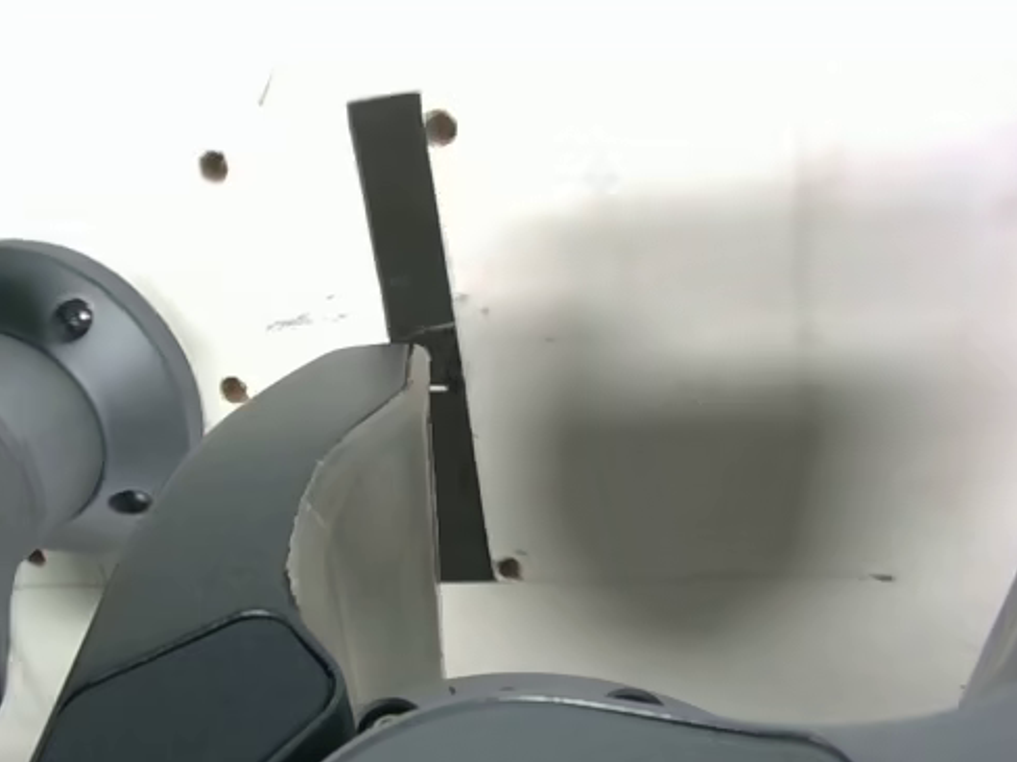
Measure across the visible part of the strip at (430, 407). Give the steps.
Actual size ≈ 14.8 cm
Edges: (382, 97), (458, 580)
Size in pixels = √((458 − 382)² + (580 − 97)²) = 489 px
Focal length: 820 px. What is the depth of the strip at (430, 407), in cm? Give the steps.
Depth = focal length × actual size / size in pixels = 820 × 14.8 / 489 = 24.8 cm
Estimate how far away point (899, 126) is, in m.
0.190
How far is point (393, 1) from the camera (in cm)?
19.9
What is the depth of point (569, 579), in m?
0.260
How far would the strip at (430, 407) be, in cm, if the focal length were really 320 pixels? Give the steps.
Depth = focal length × actual size / size in pixels = 320 × 14.8 / 489 = 9.7 cm
